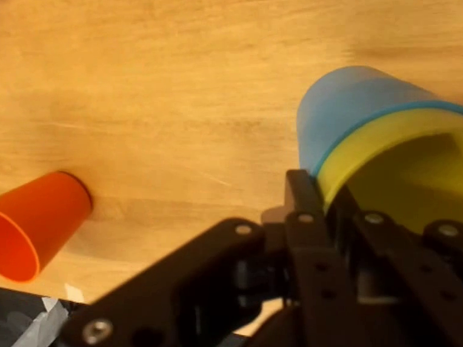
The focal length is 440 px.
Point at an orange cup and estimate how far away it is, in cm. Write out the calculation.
Location: (23, 223)
Edge pixels: (16, 188), (49, 261)
Span in pixels = sqrt((49 - 16)^2 + (261 - 188)^2) = 80 px
Real span: about 6.8 cm
Depth = focal length * real span / span in pixels = 440 * 6.8 / 80 = 37.4 cm
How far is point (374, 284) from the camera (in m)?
0.111
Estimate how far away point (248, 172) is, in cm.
34.3
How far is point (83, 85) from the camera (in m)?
0.367
